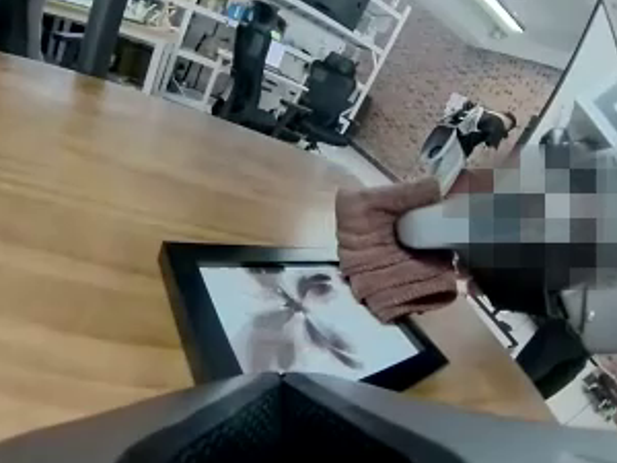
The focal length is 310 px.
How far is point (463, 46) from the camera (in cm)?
379.6
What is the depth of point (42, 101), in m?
0.266
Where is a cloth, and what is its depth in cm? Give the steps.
Location: (395, 250)
Edge pixels: (380, 188), (406, 315)
Apparent size = √((406 − 380)² + (315 − 188)²) = 130 px
True size ≈ 8.5 cm
Distance = focal length × true size / apparent size = 310 × 8.5 / 130 = 20.3 cm
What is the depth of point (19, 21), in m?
0.887
